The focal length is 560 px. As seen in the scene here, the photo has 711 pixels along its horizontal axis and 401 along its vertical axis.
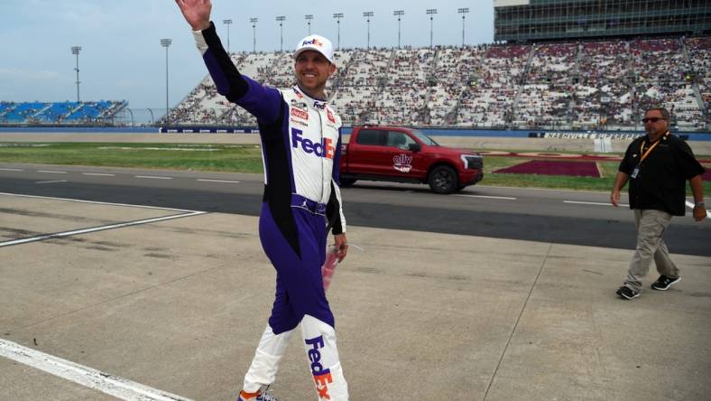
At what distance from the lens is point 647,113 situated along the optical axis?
212 inches

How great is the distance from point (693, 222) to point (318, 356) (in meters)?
10.0

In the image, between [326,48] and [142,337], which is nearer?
[326,48]

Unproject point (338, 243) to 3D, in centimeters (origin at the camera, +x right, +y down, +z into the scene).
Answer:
(-10, 26, 331)

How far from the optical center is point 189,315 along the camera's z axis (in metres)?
4.71

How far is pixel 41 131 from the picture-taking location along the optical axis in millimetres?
58594

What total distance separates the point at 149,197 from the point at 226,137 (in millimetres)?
34548

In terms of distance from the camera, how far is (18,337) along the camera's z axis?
418 cm

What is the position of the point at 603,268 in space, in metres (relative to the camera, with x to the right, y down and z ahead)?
(2.97, 0.82, 6.68)

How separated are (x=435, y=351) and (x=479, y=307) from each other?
46.4 inches

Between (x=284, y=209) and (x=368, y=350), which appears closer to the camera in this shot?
(x=284, y=209)

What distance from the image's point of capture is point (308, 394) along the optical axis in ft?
11.0

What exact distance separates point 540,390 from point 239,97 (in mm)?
2524

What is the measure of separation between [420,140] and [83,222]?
892 centimetres

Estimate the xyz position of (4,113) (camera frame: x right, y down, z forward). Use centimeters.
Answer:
(-4653, -1153, 7362)

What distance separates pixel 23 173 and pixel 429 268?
16.3 meters

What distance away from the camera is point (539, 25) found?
65625 millimetres

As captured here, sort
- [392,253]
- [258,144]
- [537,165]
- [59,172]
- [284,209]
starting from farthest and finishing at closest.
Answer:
[258,144] → [537,165] → [59,172] → [392,253] → [284,209]

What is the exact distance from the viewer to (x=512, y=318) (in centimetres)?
478

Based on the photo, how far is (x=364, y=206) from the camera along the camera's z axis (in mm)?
11969

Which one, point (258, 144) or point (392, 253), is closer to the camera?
point (392, 253)

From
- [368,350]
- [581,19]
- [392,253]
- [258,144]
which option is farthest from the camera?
[581,19]

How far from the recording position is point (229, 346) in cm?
407
